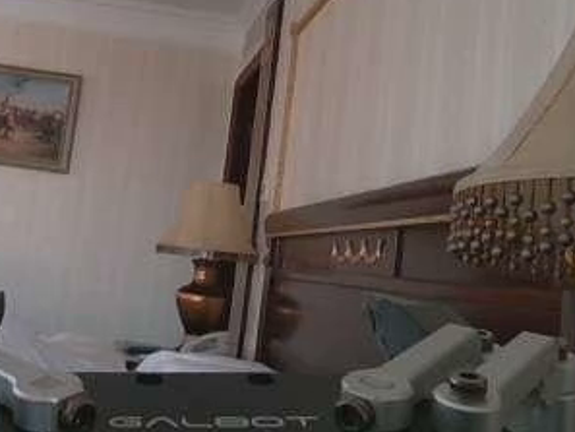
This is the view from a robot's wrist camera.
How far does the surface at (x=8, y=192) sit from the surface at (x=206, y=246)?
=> Around 1.80 metres.
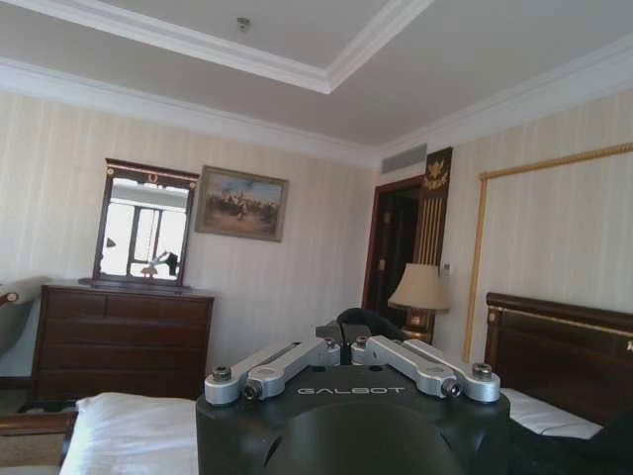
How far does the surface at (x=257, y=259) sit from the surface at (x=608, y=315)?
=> Around 2.74 metres.
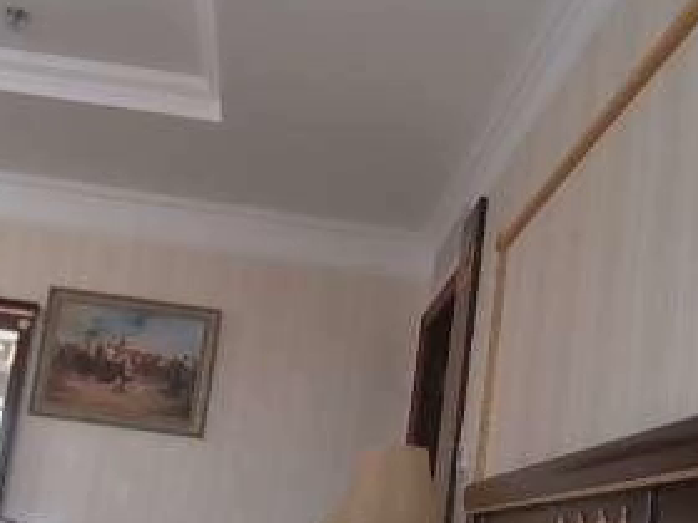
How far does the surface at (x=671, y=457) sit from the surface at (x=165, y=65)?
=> Around 2.76 metres.
